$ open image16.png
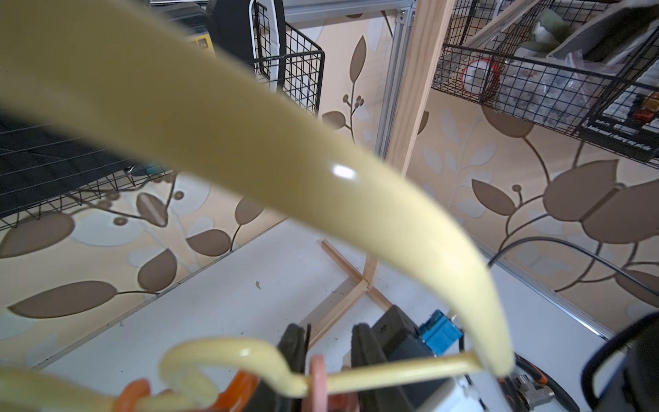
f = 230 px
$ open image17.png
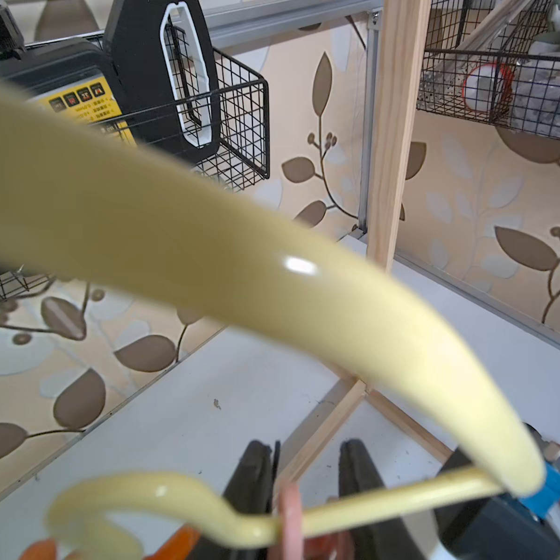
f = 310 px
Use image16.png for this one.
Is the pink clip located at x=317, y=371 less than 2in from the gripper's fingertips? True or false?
true
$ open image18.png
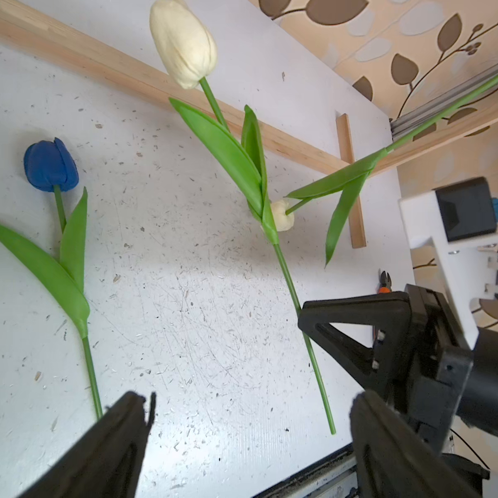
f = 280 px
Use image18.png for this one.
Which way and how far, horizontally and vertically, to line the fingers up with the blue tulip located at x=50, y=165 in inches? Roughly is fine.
Along its own axes, the gripper should go toward the blue tulip located at x=50, y=165 by 7in to the left and 2in up.
